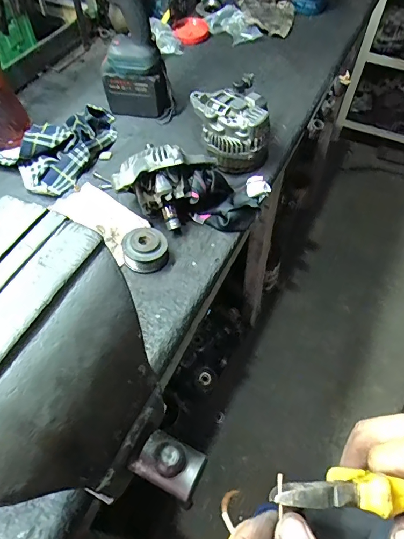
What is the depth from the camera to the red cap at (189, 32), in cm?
99.0
